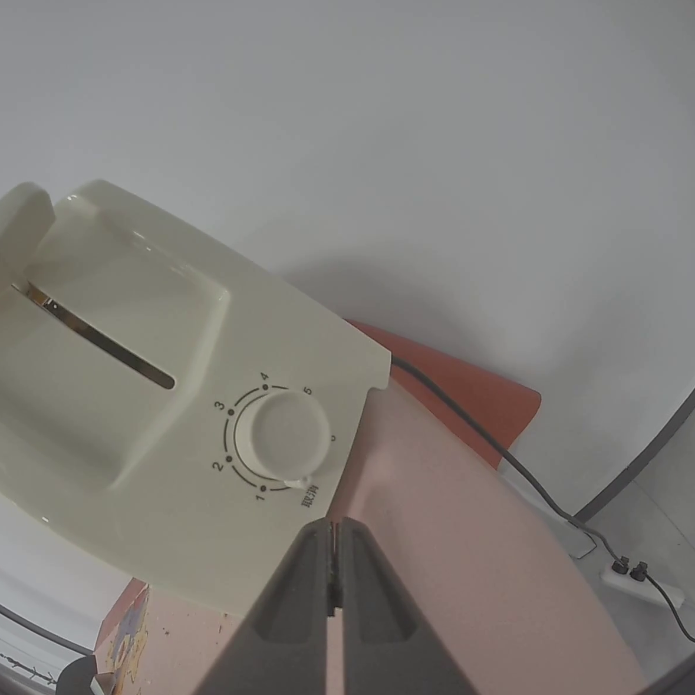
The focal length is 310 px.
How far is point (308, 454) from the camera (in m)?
0.090
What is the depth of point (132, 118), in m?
0.178
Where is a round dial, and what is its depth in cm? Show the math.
Location: (280, 430)
Edges: (237, 420), (327, 448)
Span in pixels = sqrt((327 - 237)^2 + (448 - 420)^2) = 94 px
True span: about 2.9 cm
Distance from the camera = focal length * true span / span in pixels = 310 * 2.9 / 94 = 9.6 cm
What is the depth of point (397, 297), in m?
0.275
